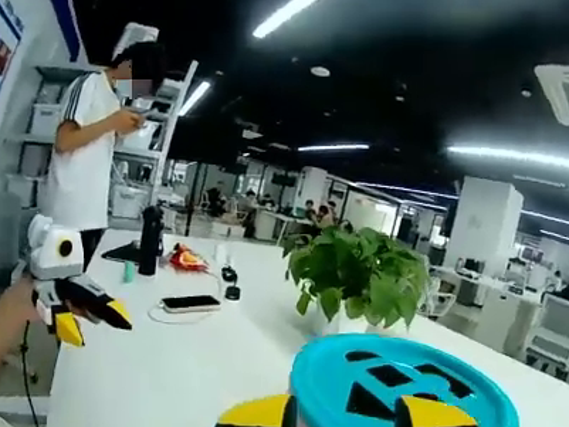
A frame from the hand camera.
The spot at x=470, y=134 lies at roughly 11.1 feet from the camera.
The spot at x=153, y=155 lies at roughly 6.9 feet from the camera.
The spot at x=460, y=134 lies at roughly 11.6 feet from the camera.
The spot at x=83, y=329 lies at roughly 1.6 feet from the camera.
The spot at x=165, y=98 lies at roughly 8.3 feet from the camera.
